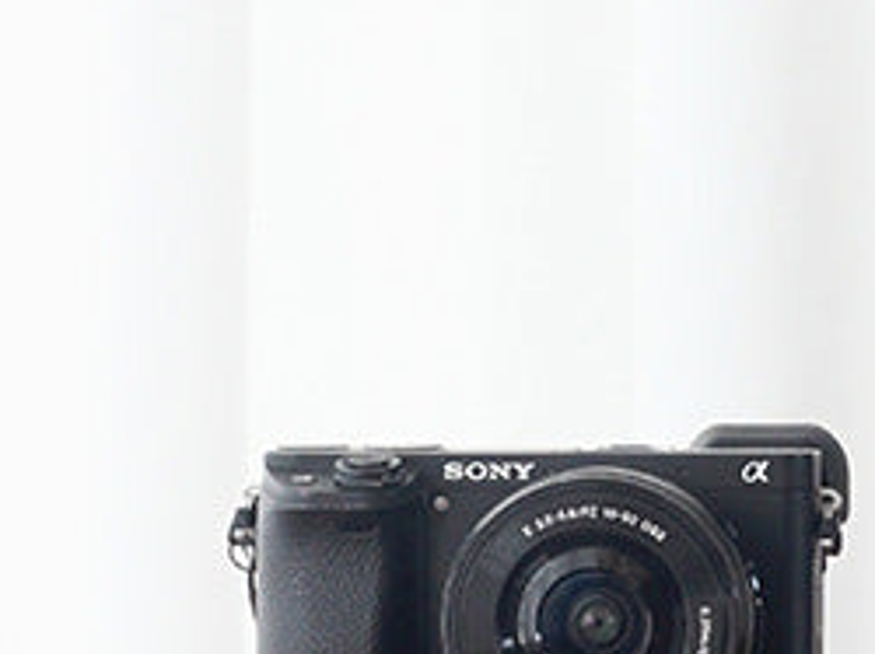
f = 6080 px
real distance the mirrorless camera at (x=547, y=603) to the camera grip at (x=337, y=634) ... 0.05 m
